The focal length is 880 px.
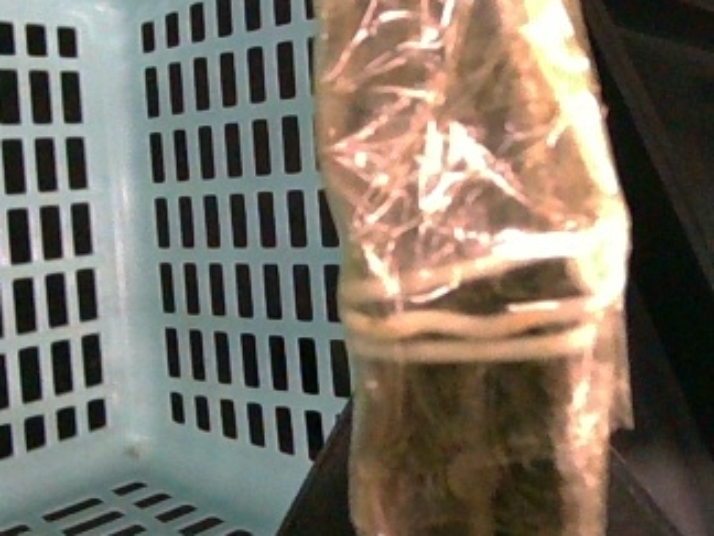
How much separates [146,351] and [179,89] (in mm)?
107

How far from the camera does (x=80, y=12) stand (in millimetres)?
346

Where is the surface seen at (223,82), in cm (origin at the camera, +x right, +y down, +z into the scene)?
(-5.0, -6.9, 32.5)

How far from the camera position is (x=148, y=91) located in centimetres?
35.5

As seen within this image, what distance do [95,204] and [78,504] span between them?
0.115 meters

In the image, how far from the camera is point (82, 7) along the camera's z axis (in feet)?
1.133

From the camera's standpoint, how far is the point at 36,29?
1.100 feet

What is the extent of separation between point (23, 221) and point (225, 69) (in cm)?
9.7

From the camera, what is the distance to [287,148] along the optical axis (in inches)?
11.95

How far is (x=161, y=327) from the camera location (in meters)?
0.356

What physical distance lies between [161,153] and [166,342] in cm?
7.6

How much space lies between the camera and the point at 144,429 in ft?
1.212

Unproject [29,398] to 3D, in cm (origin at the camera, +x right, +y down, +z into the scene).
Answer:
(-12.4, 4.9, 33.8)

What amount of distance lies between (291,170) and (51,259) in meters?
0.108

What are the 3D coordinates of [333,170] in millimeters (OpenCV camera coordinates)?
(-2, -8, 73)

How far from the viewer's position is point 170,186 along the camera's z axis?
1.142 feet

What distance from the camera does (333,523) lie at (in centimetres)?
7.4

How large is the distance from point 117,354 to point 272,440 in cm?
8.0
